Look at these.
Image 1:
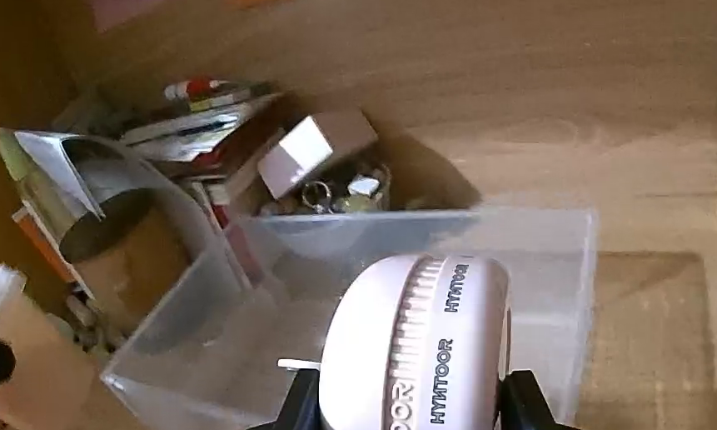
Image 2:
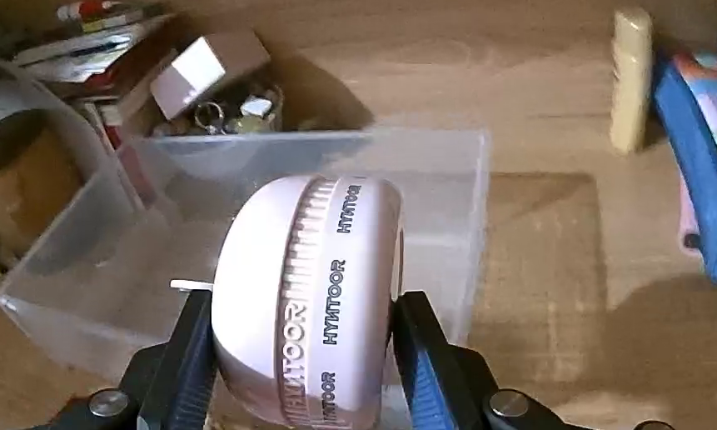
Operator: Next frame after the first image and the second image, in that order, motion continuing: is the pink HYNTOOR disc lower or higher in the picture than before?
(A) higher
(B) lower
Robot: A
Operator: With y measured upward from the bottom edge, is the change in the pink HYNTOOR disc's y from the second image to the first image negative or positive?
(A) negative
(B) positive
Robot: A
